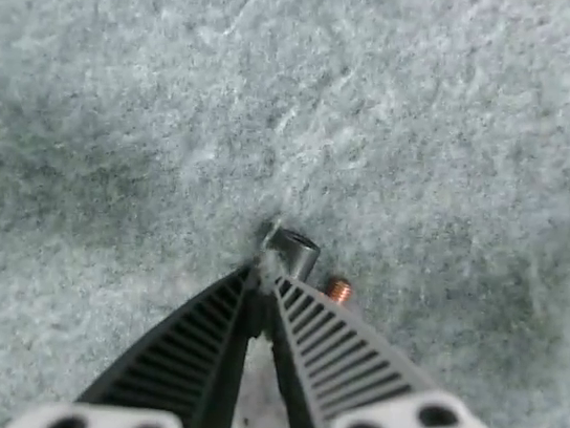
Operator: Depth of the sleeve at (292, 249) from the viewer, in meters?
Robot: 0.177 meters
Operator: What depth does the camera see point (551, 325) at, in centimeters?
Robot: 18.9 centimeters
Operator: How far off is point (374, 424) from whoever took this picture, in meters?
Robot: 0.072 meters
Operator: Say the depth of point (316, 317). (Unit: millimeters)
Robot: 107 millimeters
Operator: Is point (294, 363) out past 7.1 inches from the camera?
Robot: no
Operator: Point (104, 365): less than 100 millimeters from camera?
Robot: no
